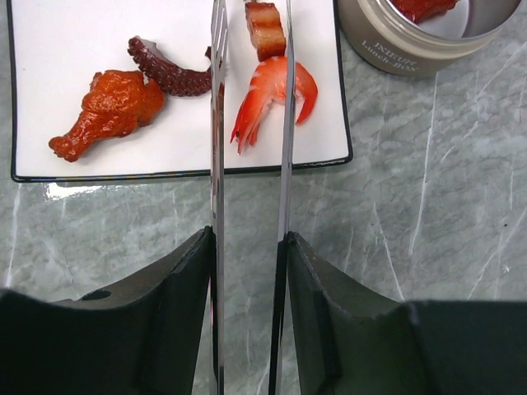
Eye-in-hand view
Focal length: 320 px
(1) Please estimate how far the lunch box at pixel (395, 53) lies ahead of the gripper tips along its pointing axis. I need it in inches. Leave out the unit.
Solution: 5.1
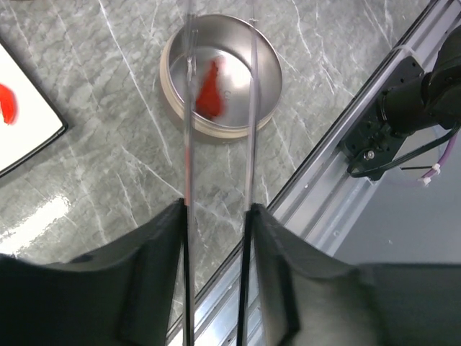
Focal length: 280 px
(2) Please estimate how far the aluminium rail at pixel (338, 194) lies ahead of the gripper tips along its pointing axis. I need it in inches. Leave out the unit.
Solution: 4.6
